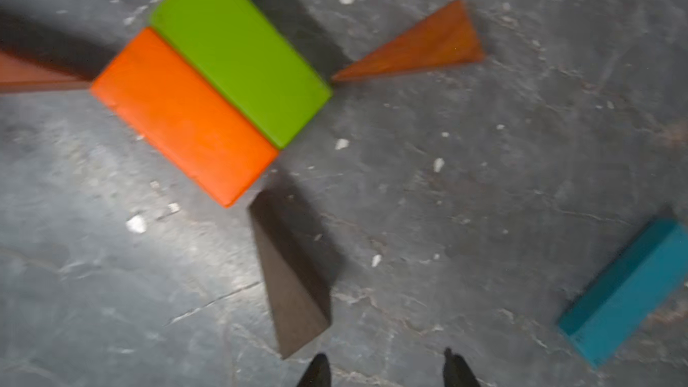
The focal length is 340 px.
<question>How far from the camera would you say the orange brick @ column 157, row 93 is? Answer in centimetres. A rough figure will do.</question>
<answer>Roughly 12 cm from the viewpoint.</answer>
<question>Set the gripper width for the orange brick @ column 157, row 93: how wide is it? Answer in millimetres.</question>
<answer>That'd be about 28 mm.</answer>
